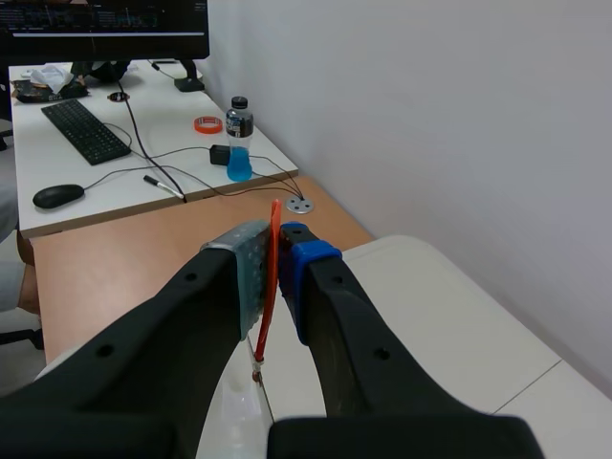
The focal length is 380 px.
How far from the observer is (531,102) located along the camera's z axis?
53.0cm

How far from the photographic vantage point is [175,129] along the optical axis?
1.181 m

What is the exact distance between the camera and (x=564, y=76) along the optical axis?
1.595 ft

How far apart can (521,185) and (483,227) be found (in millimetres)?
105

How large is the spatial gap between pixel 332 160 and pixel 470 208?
40.8 centimetres

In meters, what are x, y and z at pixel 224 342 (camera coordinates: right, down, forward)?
(-0.023, 0.030, 0.098)

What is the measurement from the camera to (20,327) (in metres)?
1.323

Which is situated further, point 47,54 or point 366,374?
point 47,54

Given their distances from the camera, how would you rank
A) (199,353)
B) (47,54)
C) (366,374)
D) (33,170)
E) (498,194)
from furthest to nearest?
(47,54) → (33,170) → (498,194) → (199,353) → (366,374)

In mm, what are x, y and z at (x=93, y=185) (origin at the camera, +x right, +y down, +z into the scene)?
(-544, -105, 924)

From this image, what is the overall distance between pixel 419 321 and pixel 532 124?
33.2 cm

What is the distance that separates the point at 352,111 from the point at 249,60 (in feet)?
1.696

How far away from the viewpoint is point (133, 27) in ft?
3.629

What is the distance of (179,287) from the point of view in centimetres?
8.3

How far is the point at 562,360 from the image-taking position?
45.2cm

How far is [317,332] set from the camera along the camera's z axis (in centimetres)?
9.2

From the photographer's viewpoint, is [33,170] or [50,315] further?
[33,170]

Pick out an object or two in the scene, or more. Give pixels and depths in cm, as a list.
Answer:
- orange handle [270,292]: 12.5 cm
